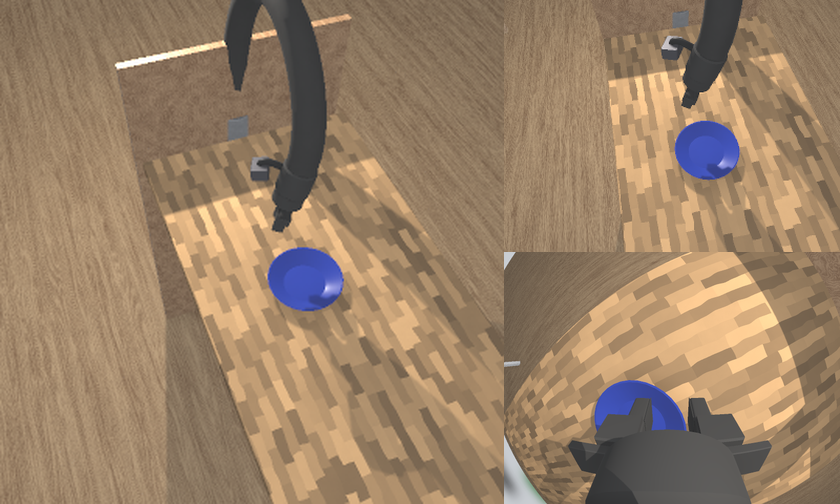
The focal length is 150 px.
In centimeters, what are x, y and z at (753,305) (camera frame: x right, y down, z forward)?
(12.5, -11.2, 19.7)

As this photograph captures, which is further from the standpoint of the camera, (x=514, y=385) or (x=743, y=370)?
(x=514, y=385)

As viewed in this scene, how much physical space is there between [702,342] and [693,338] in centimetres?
1.4

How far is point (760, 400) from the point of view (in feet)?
0.697

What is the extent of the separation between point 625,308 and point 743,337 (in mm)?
192

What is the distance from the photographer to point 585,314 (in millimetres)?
1172

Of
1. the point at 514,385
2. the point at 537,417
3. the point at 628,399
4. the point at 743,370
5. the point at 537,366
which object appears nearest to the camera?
the point at 743,370

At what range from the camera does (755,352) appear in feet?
0.674

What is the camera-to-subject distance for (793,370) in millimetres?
197

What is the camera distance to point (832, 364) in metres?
0.178

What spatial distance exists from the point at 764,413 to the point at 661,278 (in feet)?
0.904

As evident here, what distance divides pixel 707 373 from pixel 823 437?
0.995 feet

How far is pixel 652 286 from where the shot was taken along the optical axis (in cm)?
21.7

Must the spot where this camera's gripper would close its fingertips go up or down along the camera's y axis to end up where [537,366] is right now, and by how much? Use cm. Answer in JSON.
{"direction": "up", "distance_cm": 5.4}

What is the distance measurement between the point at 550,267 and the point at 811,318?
8.312 feet

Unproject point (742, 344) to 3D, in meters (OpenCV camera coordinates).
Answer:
(0.104, -0.049, 0.208)

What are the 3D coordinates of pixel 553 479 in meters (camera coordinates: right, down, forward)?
(-0.414, 0.355, 0.339)

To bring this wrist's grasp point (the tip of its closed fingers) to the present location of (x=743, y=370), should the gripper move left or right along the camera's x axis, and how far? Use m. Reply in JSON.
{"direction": "right", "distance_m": 0.108}

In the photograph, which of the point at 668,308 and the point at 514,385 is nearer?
the point at 668,308

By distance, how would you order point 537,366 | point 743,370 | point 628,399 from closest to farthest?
point 743,370
point 628,399
point 537,366

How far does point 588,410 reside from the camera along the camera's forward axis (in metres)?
0.264

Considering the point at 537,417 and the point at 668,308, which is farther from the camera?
the point at 537,417

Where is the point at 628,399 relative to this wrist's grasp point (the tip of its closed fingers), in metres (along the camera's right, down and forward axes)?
(-0.068, 0.009, 0.118)

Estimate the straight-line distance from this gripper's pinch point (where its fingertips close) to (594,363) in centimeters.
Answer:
19.3

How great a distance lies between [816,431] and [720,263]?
1.187ft

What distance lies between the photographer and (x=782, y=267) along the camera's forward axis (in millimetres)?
174

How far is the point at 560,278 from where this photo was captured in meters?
1.180
